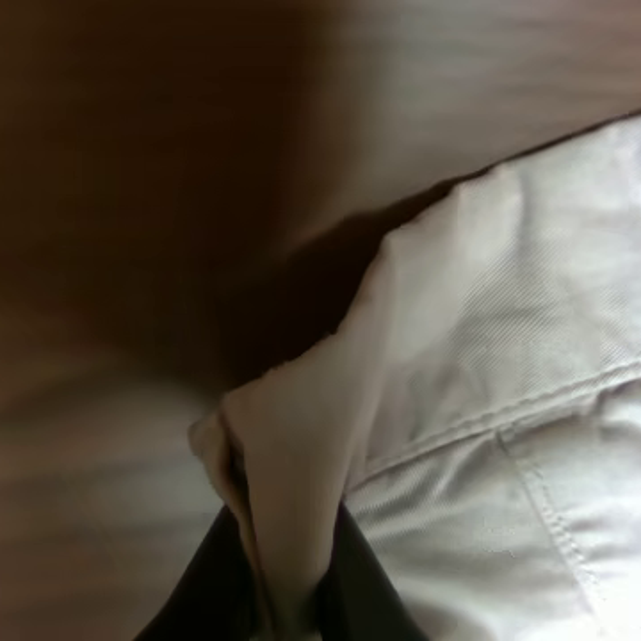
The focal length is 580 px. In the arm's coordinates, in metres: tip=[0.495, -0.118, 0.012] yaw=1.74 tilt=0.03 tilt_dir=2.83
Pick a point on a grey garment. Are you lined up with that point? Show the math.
Grey garment: at (568, 406)
Going straight down, the gripper lands at: (283, 466)
Offset right in the picture ~ 0.051 m
Offset up in the picture ~ 0.015 m
Picture right, in the arm's axes = (cos(yaw), sin(yaw)) = (cos(1.74), sin(1.74)) = (-0.168, 0.986)
Picture up, in the arm's axes = (-sin(yaw), cos(yaw)) = (-0.986, -0.168)
Move = offset right * picture right + offset up * picture up = 0.051 * (-0.168, 0.986) + 0.015 * (-0.986, -0.168) = (-0.023, 0.048) m
New position = tip + move = (0.495, -0.118) + (-0.023, 0.048) = (0.472, -0.070) m
Length of the move = sqrt((-0.023)**2 + 0.048**2) = 0.053 m
Lined up (within 0.02 m)? 0.053 >= 0.02, so no
